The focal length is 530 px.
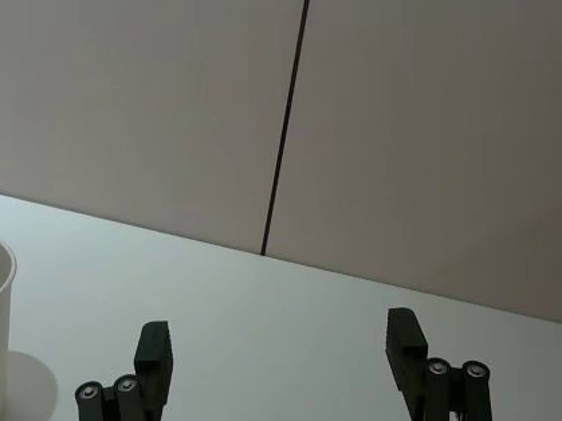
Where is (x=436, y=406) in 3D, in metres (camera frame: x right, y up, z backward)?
(0.042, -0.053, -0.148)

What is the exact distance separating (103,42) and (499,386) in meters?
0.441

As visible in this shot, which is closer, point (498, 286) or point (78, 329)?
point (78, 329)

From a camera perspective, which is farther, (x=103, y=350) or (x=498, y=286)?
(x=498, y=286)

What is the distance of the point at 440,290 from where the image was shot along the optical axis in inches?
20.42

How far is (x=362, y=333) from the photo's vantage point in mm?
462

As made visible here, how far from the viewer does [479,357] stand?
1.505 ft

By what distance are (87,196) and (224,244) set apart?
0.150 m

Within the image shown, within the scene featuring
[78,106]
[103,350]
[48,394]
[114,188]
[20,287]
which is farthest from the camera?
[114,188]

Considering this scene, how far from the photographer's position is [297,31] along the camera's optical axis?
42.3cm

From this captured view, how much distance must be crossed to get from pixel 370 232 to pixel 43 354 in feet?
0.966

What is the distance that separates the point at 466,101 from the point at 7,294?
0.354m

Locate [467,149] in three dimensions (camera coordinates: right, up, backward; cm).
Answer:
(15.5, 5.1, -44.3)

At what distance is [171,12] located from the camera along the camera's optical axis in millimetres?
433

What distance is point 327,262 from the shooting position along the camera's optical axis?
52.6cm

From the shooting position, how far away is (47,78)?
0.482m

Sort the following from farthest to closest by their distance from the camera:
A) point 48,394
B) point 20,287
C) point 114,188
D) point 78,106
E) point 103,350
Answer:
point 114,188, point 78,106, point 20,287, point 103,350, point 48,394

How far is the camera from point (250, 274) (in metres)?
0.507

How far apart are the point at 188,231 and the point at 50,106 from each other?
181 millimetres

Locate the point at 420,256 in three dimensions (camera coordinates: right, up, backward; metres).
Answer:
(0.131, -0.043, -0.504)

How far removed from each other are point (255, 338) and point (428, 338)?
6.01 inches

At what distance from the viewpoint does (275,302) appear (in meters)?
0.479

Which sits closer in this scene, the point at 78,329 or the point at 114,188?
the point at 78,329
